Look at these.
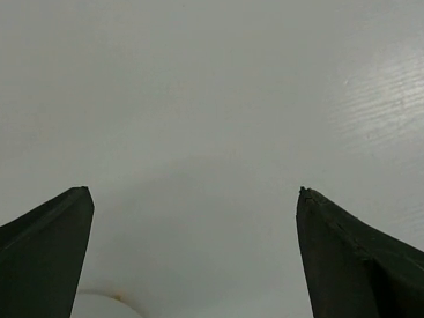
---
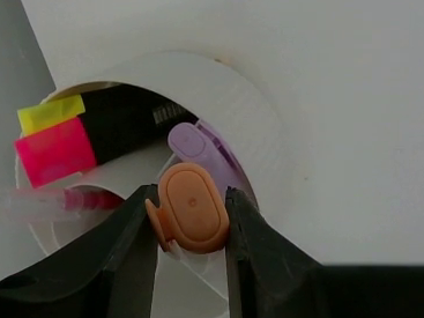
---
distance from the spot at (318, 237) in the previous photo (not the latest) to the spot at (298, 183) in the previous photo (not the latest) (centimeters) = 26.4
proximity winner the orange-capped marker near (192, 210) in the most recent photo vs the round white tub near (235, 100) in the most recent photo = orange-capped marker
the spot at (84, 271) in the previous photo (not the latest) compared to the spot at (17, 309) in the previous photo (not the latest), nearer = spot at (17, 309) in the previous photo (not the latest)
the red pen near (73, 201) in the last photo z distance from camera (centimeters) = 22.1
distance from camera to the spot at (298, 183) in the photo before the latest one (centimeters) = 38.2
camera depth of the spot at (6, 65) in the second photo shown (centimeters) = 39.6
